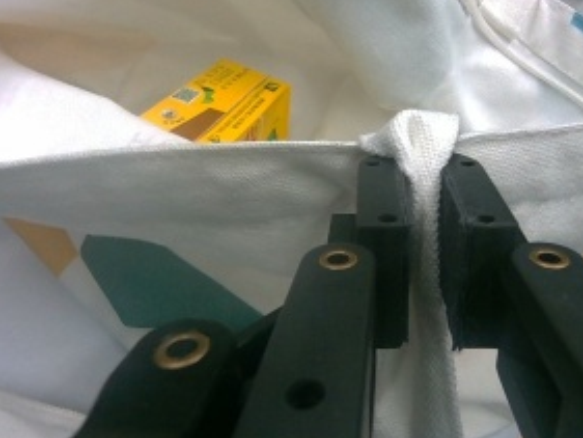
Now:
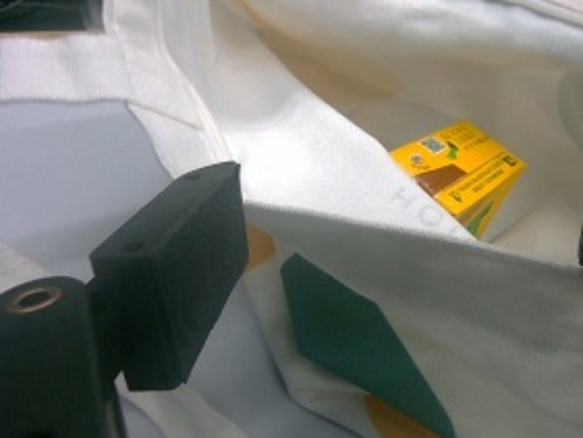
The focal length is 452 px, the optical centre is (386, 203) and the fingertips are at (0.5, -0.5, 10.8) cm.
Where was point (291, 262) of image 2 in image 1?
[86, 246]
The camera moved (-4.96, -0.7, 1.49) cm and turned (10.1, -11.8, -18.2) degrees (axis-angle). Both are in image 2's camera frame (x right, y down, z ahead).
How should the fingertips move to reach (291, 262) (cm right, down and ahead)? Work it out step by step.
In image 1: (86, 246)
Lens distortion: small
Without the rotation = (86, 246) rotated by (-10.1, 11.8, 18.2) degrees = (191, 244)
Disparity in x = 191 - 291 = -100 px
Pixels from centre = 191 - 386 = -195 px
Depth = (focal length * move right - pixels from centre * move ahead) / disparity = (452 * (-4.96) - (-195) * 1.49) / (-100) = (-2241.92 - (-290.55)) / (-100) = -1951.37 / (-100) = 19.5 cm
Right of the camera = (x - centre x) * depth / focal length = (291 - 386) * 19.5 / 452 = -4.1 cm
Down from the camera = (y - centre y) * depth / focal length = (262 - 203) * 19.5 / 452 = 2.5 cm
From the fingertips = (right, down, depth) - fingertips = (-4.1, 2.5, 19.5) - (0.5, -0.5, 10.8) = (-4.6, 3.0, 8.7) cm
Between the fingers? no
